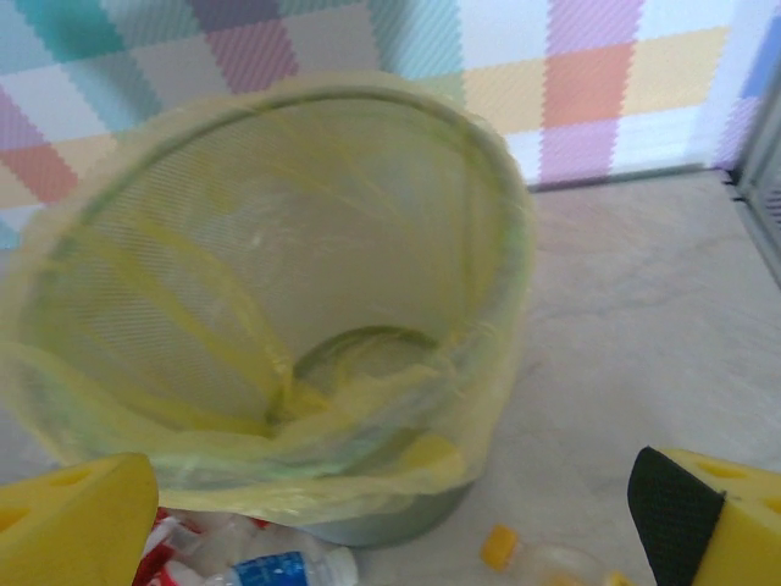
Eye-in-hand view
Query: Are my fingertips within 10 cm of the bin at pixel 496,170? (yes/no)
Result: no
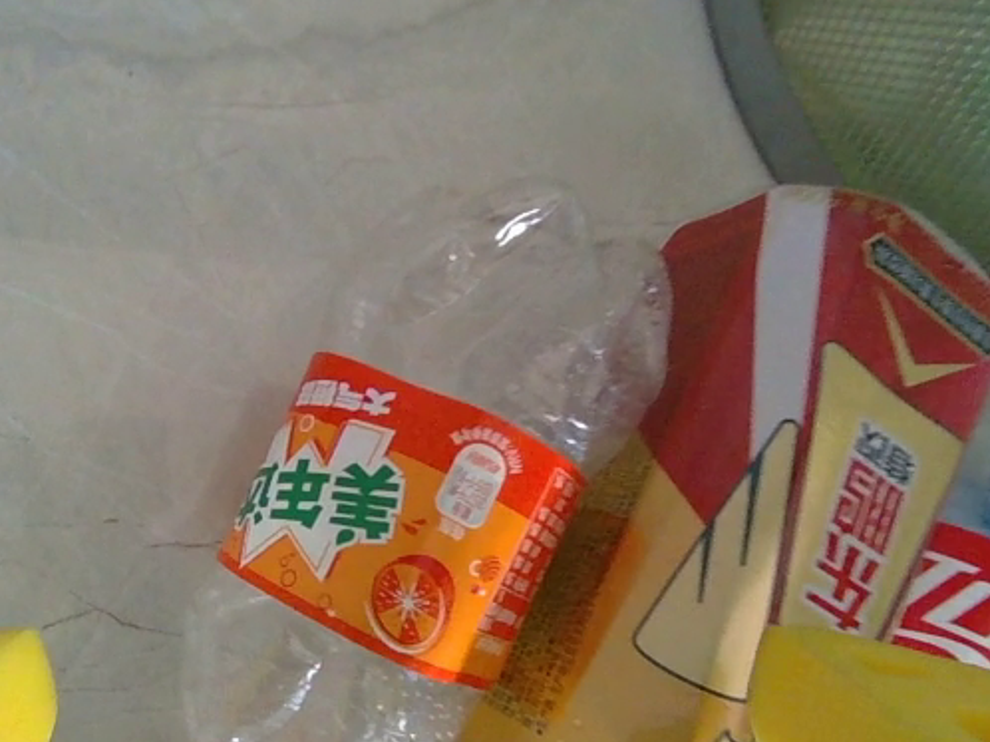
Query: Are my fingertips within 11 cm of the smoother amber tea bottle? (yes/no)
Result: yes
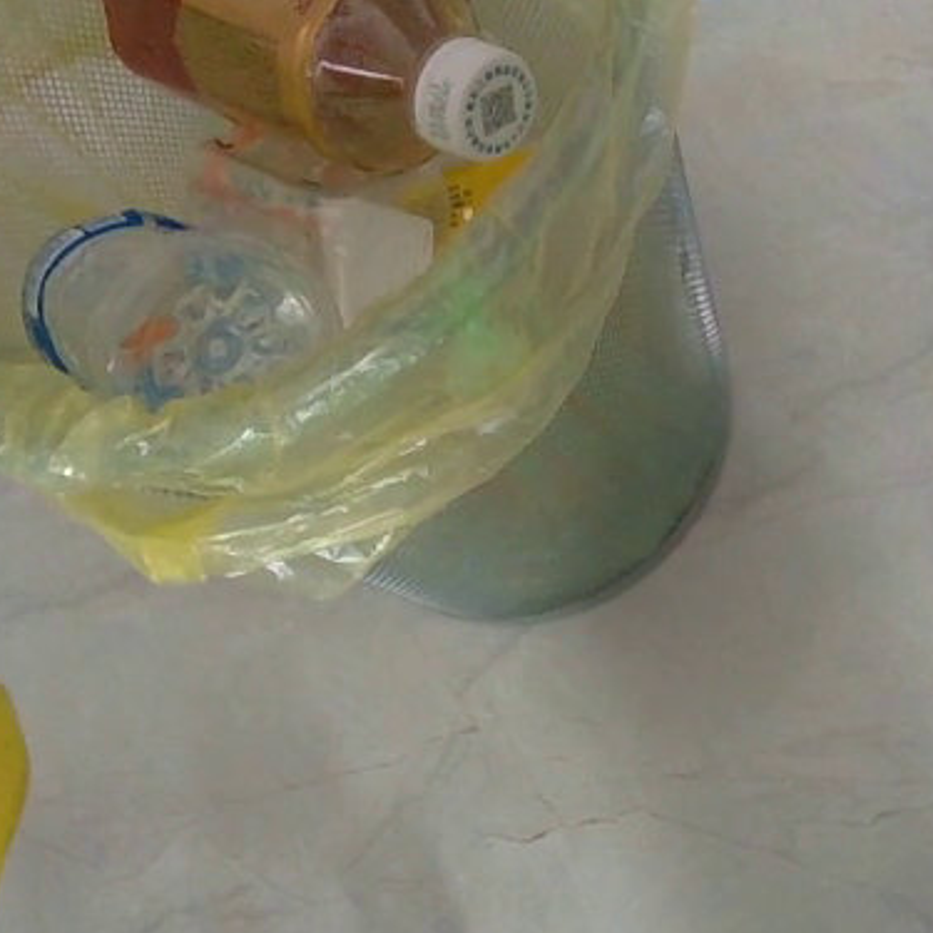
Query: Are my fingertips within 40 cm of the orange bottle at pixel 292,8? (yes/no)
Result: yes
